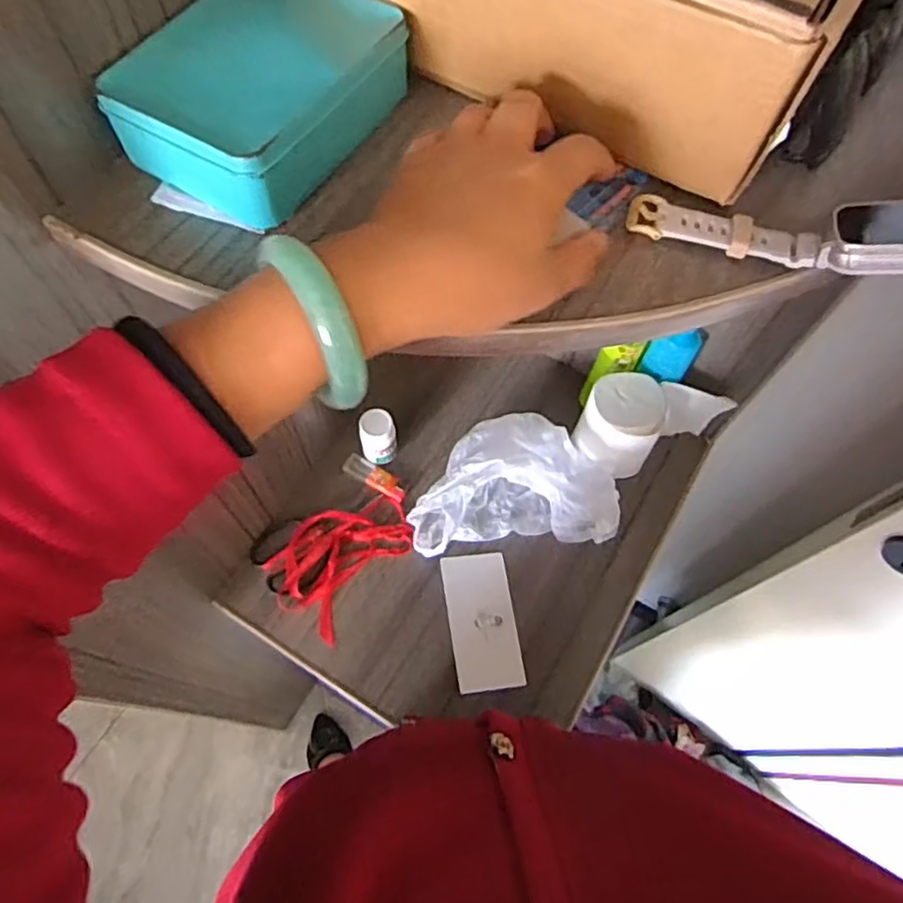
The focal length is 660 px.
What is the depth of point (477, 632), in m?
0.680
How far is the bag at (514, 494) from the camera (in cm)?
69.3
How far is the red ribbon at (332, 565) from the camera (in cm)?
70.7
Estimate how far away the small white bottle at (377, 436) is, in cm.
72.7
